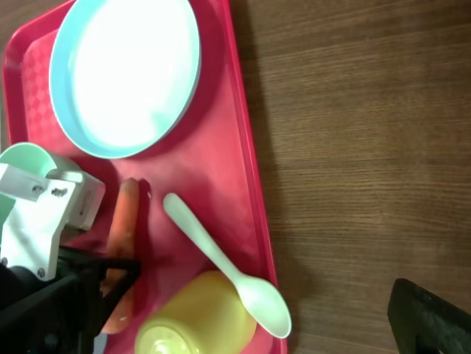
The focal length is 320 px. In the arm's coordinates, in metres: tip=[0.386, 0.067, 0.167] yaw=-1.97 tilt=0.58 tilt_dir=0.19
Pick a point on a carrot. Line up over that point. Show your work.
Carrot: pixel (120, 245)
Going straight down, the gripper lands at: (311, 229)
Offset right in the picture ≈ -0.176 m
Offset up in the picture ≈ -0.022 m
Picture right, in the arm's axes = (cos(yaw), sin(yaw)) = (cos(-1.97), sin(-1.97)) = (-0.389, -0.921)
Picture up, in the arm's axes = (-sin(yaw), cos(yaw)) = (0.921, -0.389)
Move = offset right · picture right + offset up · picture up = -0.176 · (-0.389, -0.921) + (-0.022) · (0.921, -0.389) = (0.048, 0.171) m
Goal = tip + move = (0.386, 0.067) + (0.048, 0.171) = (0.434, 0.238) m
Length of the move = √(0.048² + 0.171²) = 0.178 m
Lined up before the move (within 0.02 m)? 0.178 ≥ 0.02, so no
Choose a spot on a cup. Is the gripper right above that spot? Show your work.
Cup: pixel (203, 324)
Going straight down, the gripper lands at: (311, 229)
Offset right in the picture ≈ -0.064 m
Offset up in the picture ≈ -0.060 m
Picture right, in the arm's axes = (cos(yaw), sin(yaw)) = (cos(-1.97), sin(-1.97)) = (-0.389, -0.921)
Picture up, in the arm's axes = (-sin(yaw), cos(yaw)) = (0.921, -0.389)
Move = offset right · picture right + offset up · picture up = -0.064 · (-0.389, -0.921) + (-0.060) · (0.921, -0.389) = (-0.030, 0.082) m
Goal = tip + move = (0.386, 0.067) + (-0.030, 0.082) = (0.356, 0.149) m
Length of the move = √((-0.030)² + 0.082²) = 0.087 m
Lined up (within 0.02 m)? 0.087 ≥ 0.02, so no
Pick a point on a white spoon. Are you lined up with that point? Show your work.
White spoon: pixel (260, 295)
Going straight down, the gripper lands at: (311, 229)
Offset right in the picture ≈ -0.035 m
Offset up in the picture ≈ -0.051 m
Picture right, in the arm's axes = (cos(yaw), sin(yaw)) = (cos(-1.97), sin(-1.97)) = (-0.389, -0.921)
Picture up, in the arm's axes = (-sin(yaw), cos(yaw)) = (0.921, -0.389)
Move = offset right · picture right + offset up · picture up = -0.035 · (-0.389, -0.921) + (-0.051) · (0.921, -0.389) = (-0.033, 0.052) m
Goal = tip + move = (0.386, 0.067) + (-0.033, 0.052) = (0.353, 0.119) m
Length of the move = √((-0.033)² + 0.052²) = 0.062 m
Lined up (within 0.02 m)? 0.062 ≥ 0.02, so no
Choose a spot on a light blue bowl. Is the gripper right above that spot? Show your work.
Light blue bowl: pixel (131, 45)
Going straight down, the gripper lands at: (311, 229)
Offset right in the picture ≈ -0.178 m
Offset up in the picture ≈ 0.179 m
Picture right, in the arm's axes = (cos(yaw), sin(yaw)) = (cos(-1.97), sin(-1.97)) = (-0.389, -0.921)
Picture up, in the arm's axes = (-sin(yaw), cos(yaw)) = (0.921, -0.389)
Move = offset right · picture right + offset up · picture up = -0.178 · (-0.389, -0.921) + 0.179 · (0.921, -0.389) = (0.234, 0.094) m
Goal = tip + move = (0.386, 0.067) + (0.234, 0.094) = (0.620, 0.161) m
Length of the move = √(0.234² + 0.094²) = 0.252 m
Lined up (within 0.02 m)? 0.252 ≥ 0.02, so no
